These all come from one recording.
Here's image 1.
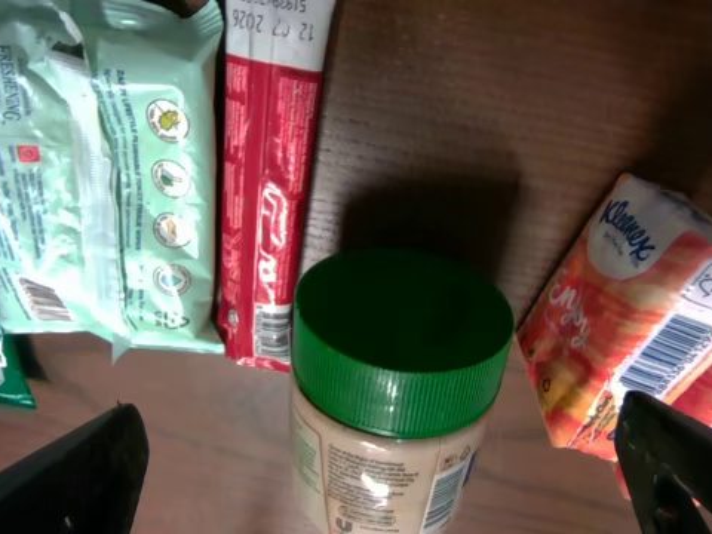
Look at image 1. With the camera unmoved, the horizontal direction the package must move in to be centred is left.
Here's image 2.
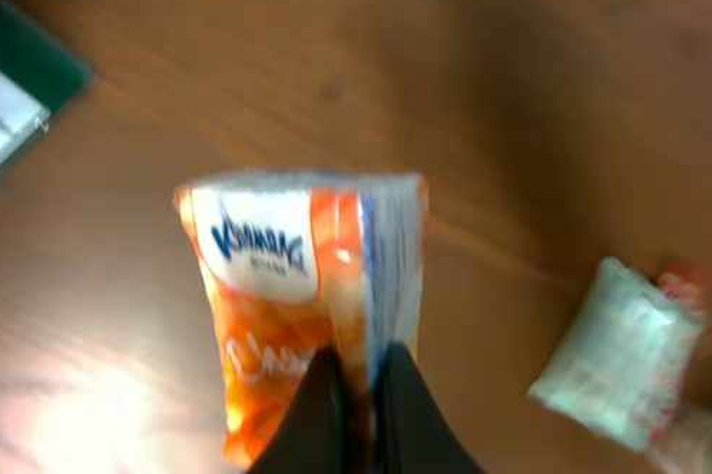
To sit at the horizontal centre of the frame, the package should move left.
